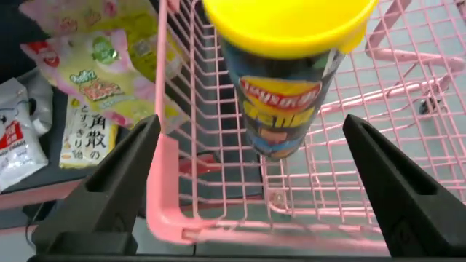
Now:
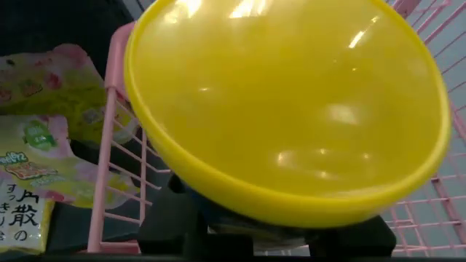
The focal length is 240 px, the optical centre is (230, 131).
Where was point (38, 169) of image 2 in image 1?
[104, 88]
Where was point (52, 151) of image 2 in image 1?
[115, 65]
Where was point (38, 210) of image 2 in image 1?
[106, 135]
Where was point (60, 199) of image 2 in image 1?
[122, 123]
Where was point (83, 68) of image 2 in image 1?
out of view
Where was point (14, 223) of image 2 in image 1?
[89, 145]
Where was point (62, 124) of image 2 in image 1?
[122, 37]
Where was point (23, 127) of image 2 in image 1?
[91, 44]
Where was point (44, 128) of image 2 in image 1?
[107, 42]
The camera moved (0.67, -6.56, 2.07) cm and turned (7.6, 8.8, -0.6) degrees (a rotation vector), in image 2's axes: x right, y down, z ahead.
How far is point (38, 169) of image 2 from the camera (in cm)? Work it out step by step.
Match in image 1: (104, 88)
Lens distortion: small
With the camera's turn undone = (104, 88) rotated by (-7.6, -8.8, 0.6) degrees = (55, 116)
Disparity in y = 116 - 169 = -53 px
Pixels from centre = 116 - 131 = -15 px
Depth = (focal length · move down - pixels from centre · move ahead) / disparity = (240 · (-6.56) - (-15) · 2.07) / (-53) = (-1574.4 - (-31.05)) / (-53) = -1543.35 / (-53) = 29.1 cm
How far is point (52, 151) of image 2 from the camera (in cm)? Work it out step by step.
Match in image 1: (115, 65)
Lens distortion: small
With the camera's turn undone = (115, 65) rotated by (-7.6, -8.8, 0.6) degrees = (71, 92)
Disparity in y = 92 - 151 = -59 px
Pixels from centre = 92 - 131 = -39 px
Depth = (focal length · move down - pixels from centre · move ahead) / disparity = (240 · (-6.56) - (-39) · 2.07) / (-59) = (-1574.4 - (-80.73)) / (-59) = -1493.67 / (-59) = 25.3 cm
